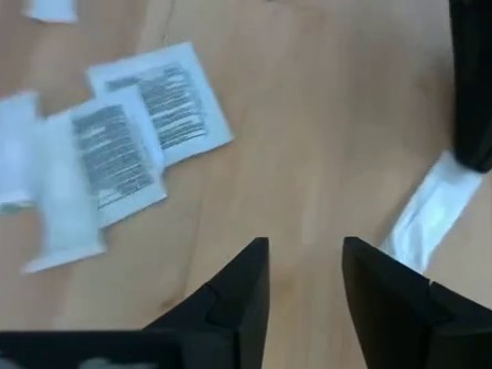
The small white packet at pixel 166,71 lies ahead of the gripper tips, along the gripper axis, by 3.2 in.
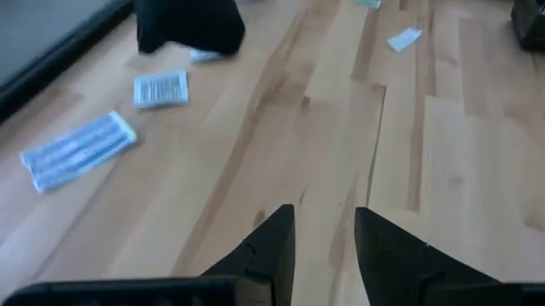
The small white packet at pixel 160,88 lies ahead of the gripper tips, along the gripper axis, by 9.5 in.
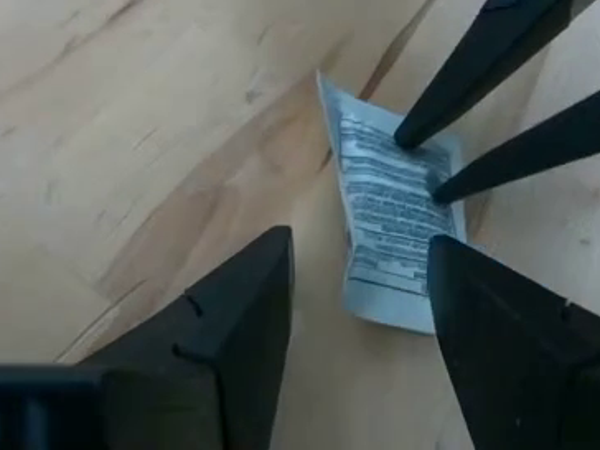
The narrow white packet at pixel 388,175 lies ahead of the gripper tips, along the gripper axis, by 1.0 in.
